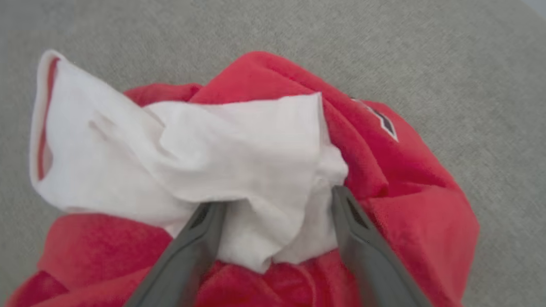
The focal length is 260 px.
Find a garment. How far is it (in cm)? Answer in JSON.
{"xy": [133, 162], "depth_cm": 9.2}
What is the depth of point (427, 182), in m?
0.107
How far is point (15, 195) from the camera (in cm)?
16.9
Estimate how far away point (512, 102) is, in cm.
16.3
